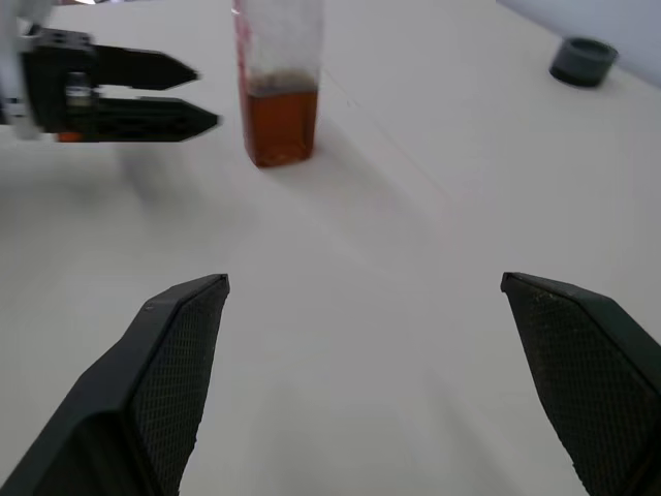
the drink at (279,121) camera range = 32.7 cm
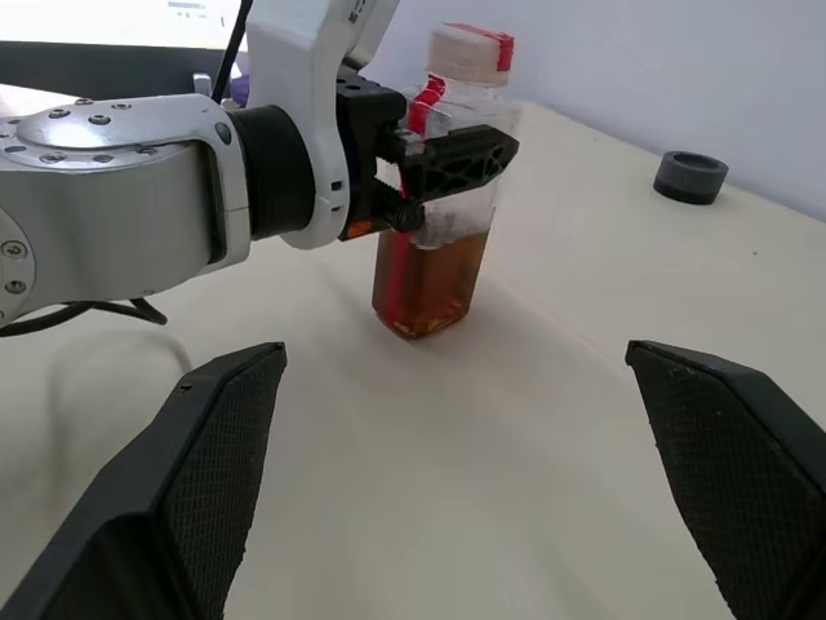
the cap at (471,54) camera range = 21.6 cm
